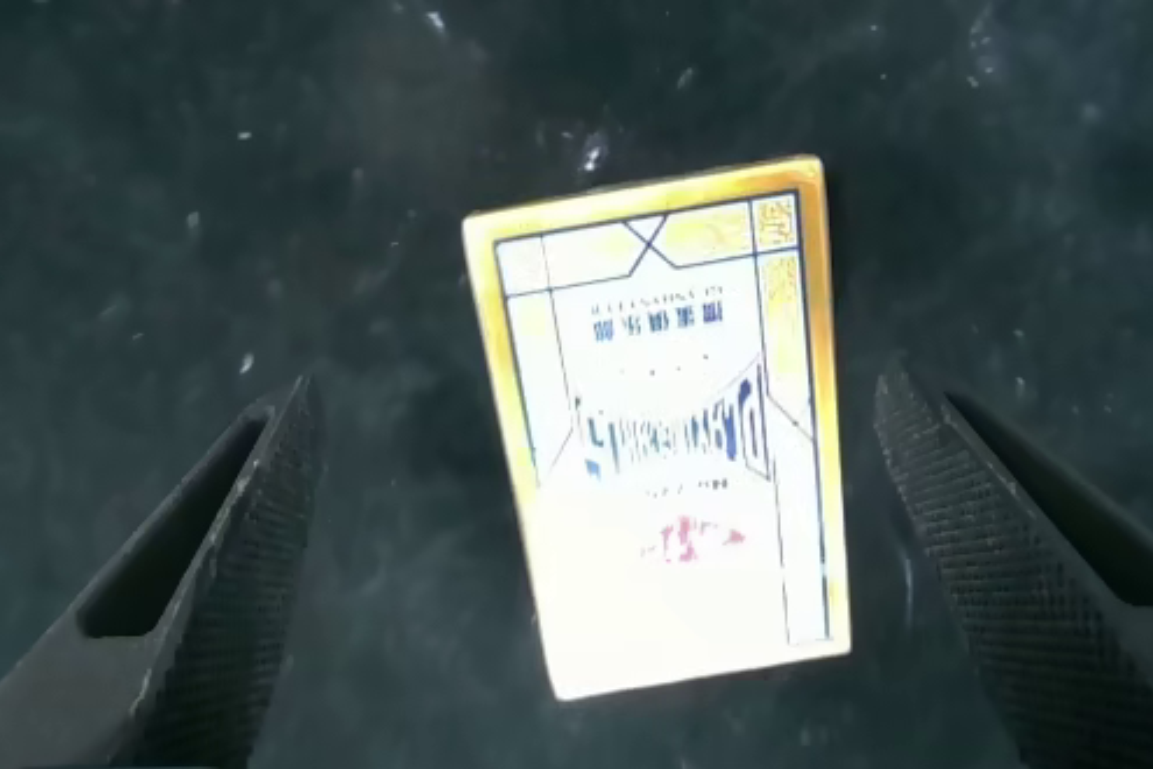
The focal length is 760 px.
<question>The flat beige box: how long? Answer in meters. Tell me briefly.</question>
<answer>0.097 meters end to end.</answer>
<question>the flat beige box, width
Answer in meters. Tell me briefly.</question>
<answer>roughly 0.062 meters</answer>
